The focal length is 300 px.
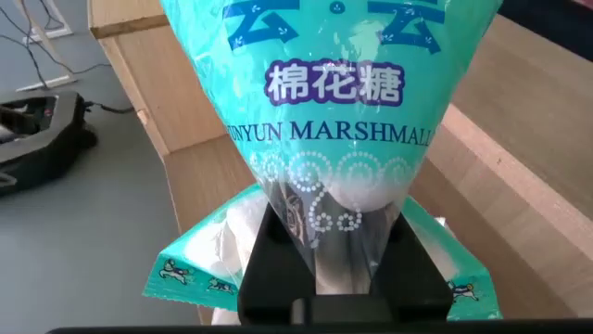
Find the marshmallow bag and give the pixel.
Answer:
(334,110)

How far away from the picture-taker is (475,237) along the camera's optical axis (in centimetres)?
48.3

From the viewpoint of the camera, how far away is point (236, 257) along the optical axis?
101 millimetres

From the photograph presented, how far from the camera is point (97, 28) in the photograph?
0.413 meters

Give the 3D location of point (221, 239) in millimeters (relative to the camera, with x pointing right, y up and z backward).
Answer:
(-25, -24, -104)

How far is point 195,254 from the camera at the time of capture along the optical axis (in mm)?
104

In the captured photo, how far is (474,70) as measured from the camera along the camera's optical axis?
1.011 feet

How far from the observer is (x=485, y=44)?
337 mm

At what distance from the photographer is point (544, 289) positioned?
0.436m

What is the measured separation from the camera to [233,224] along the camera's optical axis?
105mm
